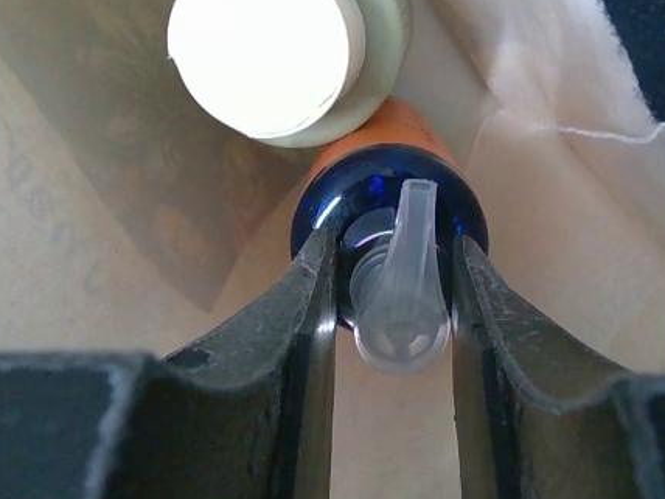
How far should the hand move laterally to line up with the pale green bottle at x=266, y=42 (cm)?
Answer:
It's 3.7 centimetres left.
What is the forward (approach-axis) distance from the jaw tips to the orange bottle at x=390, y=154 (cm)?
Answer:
2.3 centimetres forward.
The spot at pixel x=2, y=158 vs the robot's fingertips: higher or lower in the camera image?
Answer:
In the camera image, the spot at pixel x=2, y=158 appears higher than the robot's fingertips.
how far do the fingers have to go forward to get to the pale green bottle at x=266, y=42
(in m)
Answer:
Looks like 0.041 metres.
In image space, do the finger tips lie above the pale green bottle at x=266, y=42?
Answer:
No.
